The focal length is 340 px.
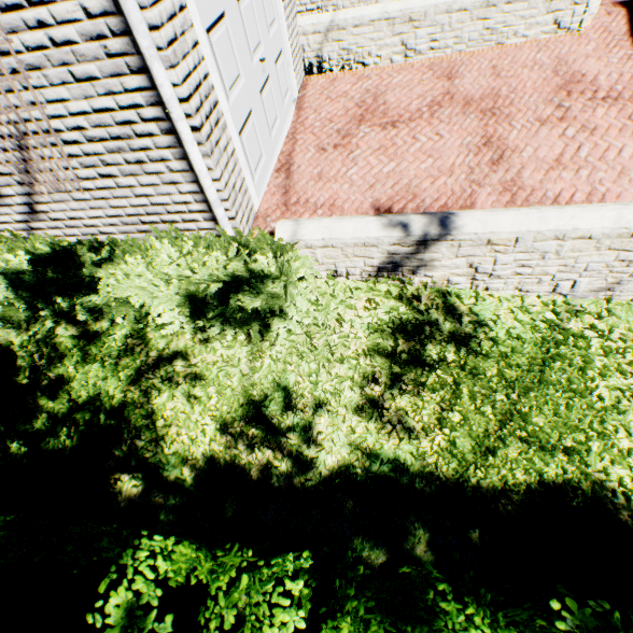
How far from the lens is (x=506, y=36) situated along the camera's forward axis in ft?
20.2

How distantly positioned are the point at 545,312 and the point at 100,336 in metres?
5.16

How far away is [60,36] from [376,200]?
3639 mm

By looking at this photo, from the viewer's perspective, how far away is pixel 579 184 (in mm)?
4557

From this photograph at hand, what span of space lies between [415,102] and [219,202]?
14.6 ft

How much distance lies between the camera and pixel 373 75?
671cm

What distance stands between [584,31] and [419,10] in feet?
9.27

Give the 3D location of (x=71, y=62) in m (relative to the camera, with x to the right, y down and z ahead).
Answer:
(-1.91, -1.98, 2.72)

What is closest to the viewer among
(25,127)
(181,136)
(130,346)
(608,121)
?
(181,136)

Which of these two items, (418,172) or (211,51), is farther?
(418,172)

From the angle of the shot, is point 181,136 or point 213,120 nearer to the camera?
point 181,136

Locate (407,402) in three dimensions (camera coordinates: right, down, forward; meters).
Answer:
(0.92, 0.87, 3.48)

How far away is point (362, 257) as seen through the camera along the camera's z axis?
391cm

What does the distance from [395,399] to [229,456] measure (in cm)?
184

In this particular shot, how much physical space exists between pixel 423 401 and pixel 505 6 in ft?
22.2

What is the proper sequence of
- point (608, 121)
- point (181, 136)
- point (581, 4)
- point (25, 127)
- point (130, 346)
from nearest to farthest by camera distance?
point (181, 136)
point (25, 127)
point (130, 346)
point (608, 121)
point (581, 4)

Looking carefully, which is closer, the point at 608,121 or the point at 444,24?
the point at 608,121

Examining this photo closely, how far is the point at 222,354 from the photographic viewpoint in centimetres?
378

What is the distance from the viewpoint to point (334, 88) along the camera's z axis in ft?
22.1

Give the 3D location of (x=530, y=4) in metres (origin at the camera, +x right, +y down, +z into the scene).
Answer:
(3.53, -5.13, 5.80)

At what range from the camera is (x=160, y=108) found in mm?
2916

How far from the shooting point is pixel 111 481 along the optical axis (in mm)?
3774

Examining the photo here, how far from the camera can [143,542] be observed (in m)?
2.13
